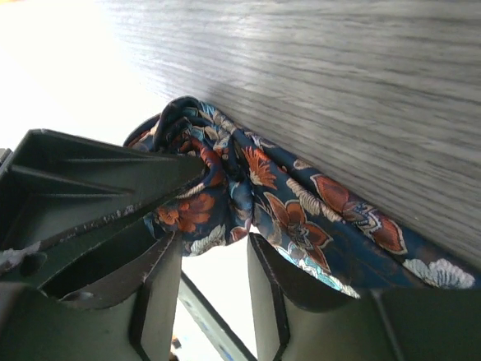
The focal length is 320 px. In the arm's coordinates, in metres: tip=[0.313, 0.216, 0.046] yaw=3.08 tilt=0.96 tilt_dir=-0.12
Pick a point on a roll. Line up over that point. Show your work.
Roll: pixel (201, 217)
Going straight down, the gripper lands at: (246, 217)
Error right in the picture ≈ -0.008 m
Error up in the picture ≈ 0.005 m
Picture right, in the arm's axes = (cos(yaw), sin(yaw)) = (cos(3.08), sin(3.08)) = (-0.998, 0.062)
Picture up, in the arm's axes = (-sin(yaw), cos(yaw)) = (-0.062, -0.998)
Move = error right × picture right + error up × picture up = -0.008 × (-0.998, 0.062) + 0.005 × (-0.062, -0.998) = (0.008, -0.005) m
Goal = tip + move = (0.313, 0.216) + (0.008, -0.005) = (0.321, 0.211) m
Length of the move = √(0.008² + (-0.005)²) = 0.009 m
Lined up already (within 0.02 m)? 0.009 < 0.02, so yes
